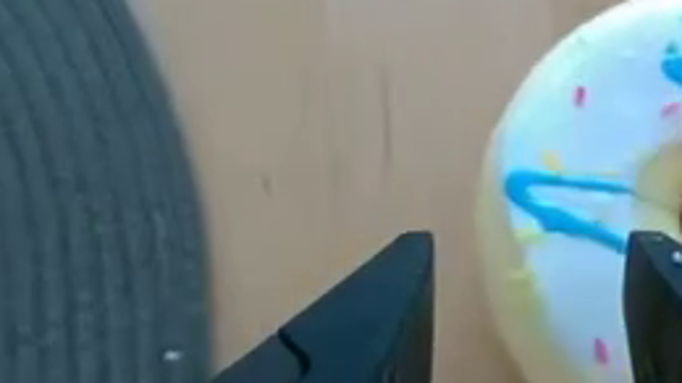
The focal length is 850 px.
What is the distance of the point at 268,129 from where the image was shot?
166mm

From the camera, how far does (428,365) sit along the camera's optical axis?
98 mm

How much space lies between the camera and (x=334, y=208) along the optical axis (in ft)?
0.522

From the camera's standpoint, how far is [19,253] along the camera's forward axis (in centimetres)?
16.4

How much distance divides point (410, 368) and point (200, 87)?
100mm

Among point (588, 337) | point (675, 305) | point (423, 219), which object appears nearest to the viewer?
point (675, 305)

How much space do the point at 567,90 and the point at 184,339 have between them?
0.258 ft

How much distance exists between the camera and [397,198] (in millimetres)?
158

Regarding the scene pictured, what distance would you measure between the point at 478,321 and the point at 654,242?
0.181ft

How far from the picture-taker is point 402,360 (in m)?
0.080

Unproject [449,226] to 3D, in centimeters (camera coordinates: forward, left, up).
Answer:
(15.5, -2.0, -0.6)

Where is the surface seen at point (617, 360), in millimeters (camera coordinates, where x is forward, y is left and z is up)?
(117, -39, -24)

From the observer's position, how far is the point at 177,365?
0.503 ft

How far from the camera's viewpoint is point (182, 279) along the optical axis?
0.519 feet

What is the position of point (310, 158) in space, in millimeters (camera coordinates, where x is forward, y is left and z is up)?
(163, 5, 6)

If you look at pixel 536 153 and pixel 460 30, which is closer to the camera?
pixel 536 153

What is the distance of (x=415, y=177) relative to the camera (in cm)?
15.9

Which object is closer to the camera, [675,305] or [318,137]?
[675,305]

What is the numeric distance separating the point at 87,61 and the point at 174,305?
5.3 cm

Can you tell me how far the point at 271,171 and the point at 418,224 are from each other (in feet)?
0.097

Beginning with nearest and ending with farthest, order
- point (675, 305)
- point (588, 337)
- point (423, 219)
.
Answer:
point (675, 305), point (588, 337), point (423, 219)

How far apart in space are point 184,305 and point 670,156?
3.43 inches

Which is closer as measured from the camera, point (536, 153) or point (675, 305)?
point (675, 305)
